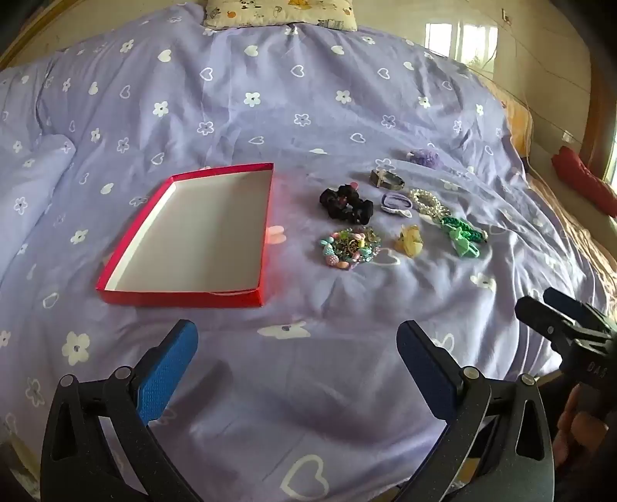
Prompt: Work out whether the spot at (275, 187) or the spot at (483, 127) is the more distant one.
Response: the spot at (483, 127)

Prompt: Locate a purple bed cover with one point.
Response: (308, 386)

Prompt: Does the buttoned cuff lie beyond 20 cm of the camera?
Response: I can't see the buttoned cuff here.

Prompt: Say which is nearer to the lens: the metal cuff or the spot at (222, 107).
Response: the metal cuff

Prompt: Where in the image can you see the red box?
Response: (185, 297)

